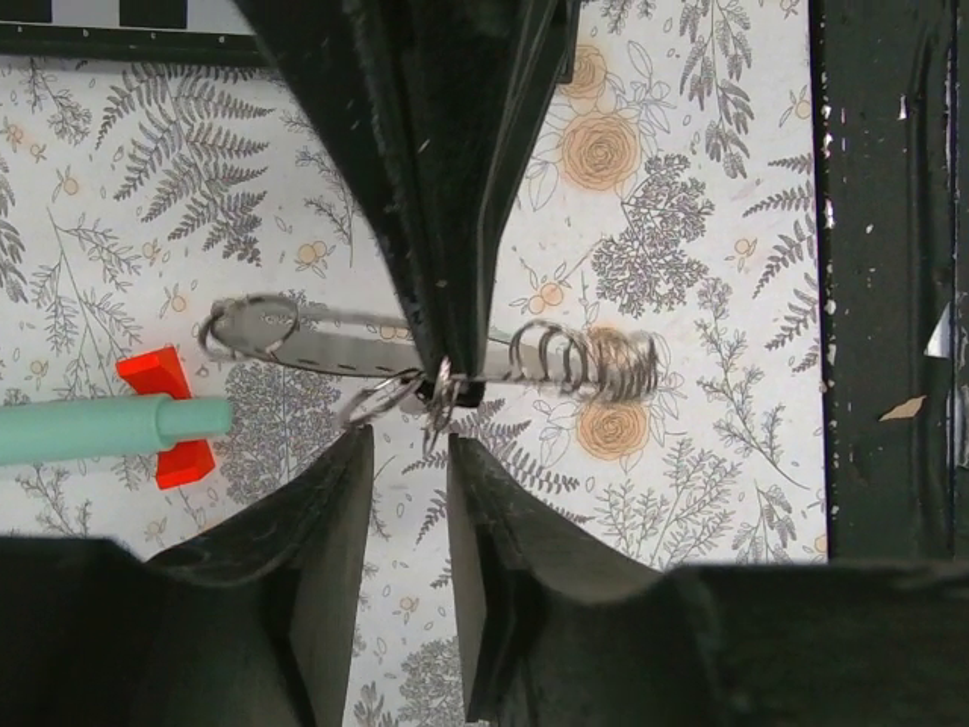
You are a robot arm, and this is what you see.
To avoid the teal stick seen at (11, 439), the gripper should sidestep right.
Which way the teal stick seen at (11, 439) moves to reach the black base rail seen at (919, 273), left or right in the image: right.
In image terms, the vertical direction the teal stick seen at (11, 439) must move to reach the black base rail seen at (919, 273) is up.
